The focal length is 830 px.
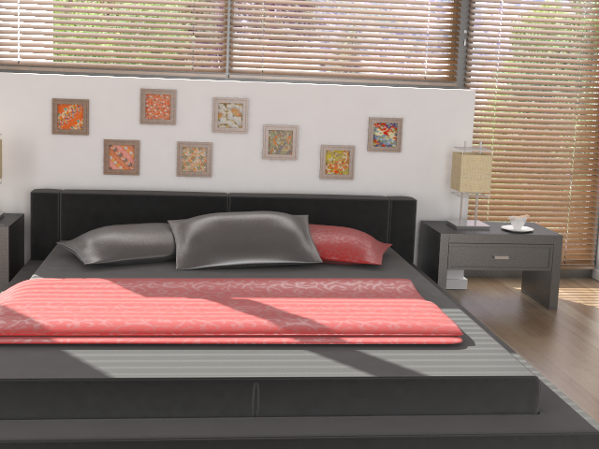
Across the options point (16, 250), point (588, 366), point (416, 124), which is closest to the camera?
point (588, 366)

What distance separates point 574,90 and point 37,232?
11.0 feet

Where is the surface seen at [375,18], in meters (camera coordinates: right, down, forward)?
(0.46, -1.26, 5.00)

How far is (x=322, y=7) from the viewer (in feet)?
16.4

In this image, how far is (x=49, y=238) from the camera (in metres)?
4.53

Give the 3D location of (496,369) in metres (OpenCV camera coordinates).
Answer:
(0.65, 0.48, 2.77)

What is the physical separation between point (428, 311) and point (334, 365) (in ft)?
2.12

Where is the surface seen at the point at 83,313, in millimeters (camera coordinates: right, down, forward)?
(-781, 322, 3015)

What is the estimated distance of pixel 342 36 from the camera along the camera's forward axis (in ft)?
16.3

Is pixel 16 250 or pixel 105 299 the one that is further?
pixel 16 250

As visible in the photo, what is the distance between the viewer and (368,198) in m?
4.72

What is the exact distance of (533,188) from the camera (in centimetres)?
531

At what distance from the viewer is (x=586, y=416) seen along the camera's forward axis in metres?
2.73

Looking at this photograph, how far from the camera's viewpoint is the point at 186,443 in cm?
245

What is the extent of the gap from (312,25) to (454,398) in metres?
2.91

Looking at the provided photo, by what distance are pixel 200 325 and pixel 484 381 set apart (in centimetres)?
98

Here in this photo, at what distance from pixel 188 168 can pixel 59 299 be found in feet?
5.55

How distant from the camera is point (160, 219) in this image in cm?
458

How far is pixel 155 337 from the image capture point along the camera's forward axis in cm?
288

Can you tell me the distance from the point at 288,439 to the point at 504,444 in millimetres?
660

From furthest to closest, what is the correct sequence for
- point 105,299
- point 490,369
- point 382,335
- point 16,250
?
point 16,250 > point 105,299 > point 382,335 > point 490,369

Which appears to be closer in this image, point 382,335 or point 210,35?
point 382,335

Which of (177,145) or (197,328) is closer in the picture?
(197,328)
